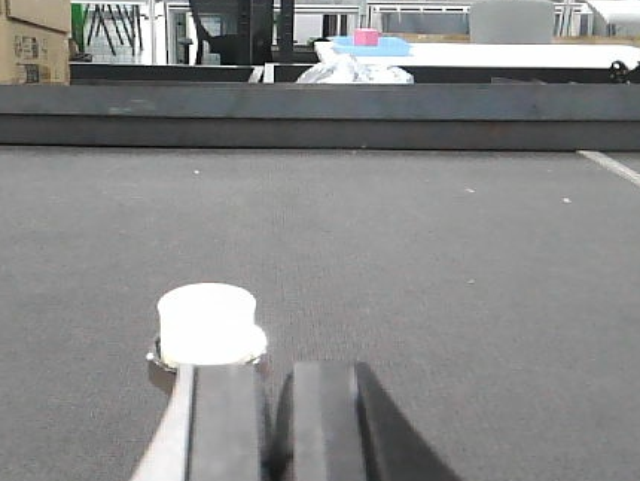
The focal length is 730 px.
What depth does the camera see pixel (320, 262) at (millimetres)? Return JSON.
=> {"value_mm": 613}
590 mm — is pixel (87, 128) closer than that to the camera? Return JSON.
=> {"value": false}
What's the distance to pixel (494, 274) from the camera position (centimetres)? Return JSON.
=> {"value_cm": 59.3}
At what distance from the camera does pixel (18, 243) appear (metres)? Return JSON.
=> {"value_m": 0.628}
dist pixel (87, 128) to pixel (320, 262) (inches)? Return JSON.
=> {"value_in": 18.4}
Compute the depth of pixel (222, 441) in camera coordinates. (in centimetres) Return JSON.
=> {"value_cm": 9.2}
